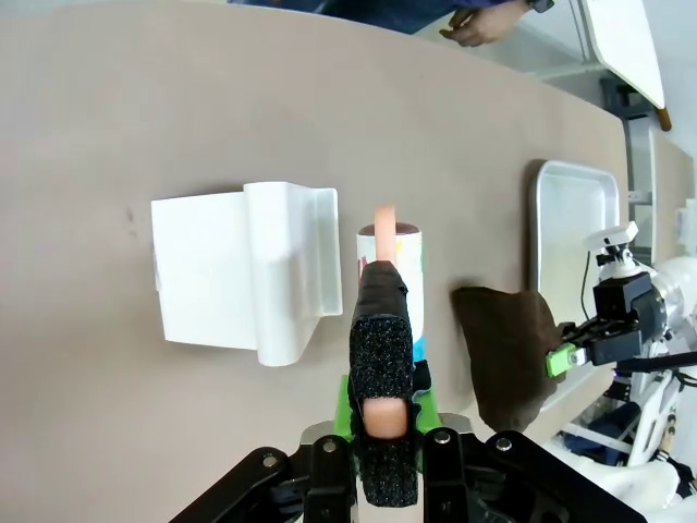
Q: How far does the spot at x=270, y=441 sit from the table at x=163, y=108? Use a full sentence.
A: From the table at x=163, y=108 to the spot at x=270, y=441 it is 29.0 cm.
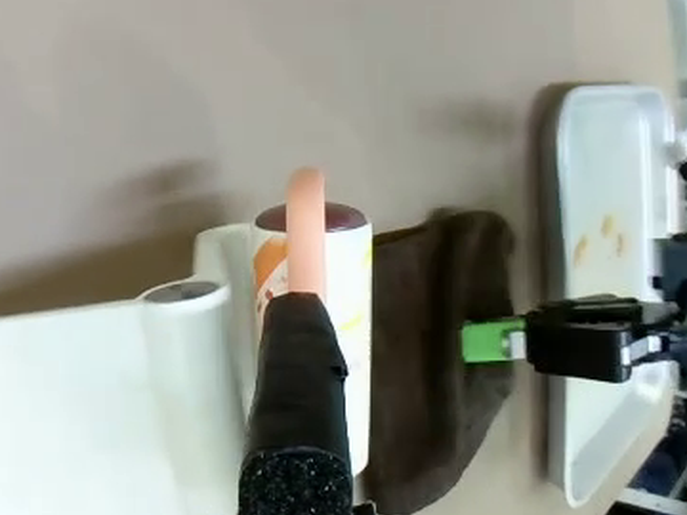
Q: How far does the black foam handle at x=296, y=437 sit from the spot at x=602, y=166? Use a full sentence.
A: From the spot at x=602, y=166 to the black foam handle at x=296, y=437 it is 57.9 cm.
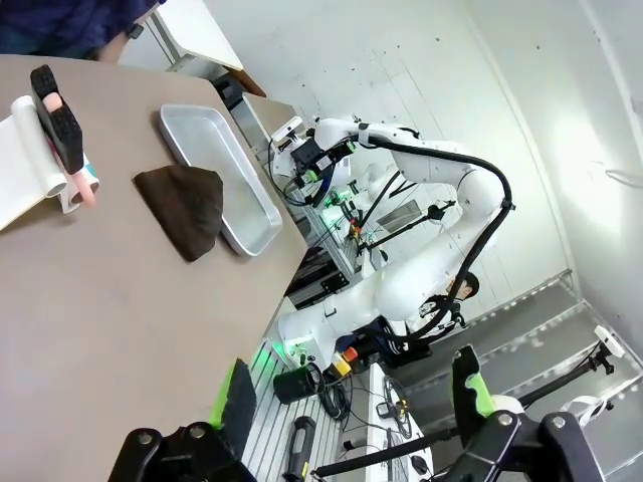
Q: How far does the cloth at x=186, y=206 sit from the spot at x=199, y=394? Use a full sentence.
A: From the spot at x=199, y=394 to the cloth at x=186, y=206 it is 30.9 cm.
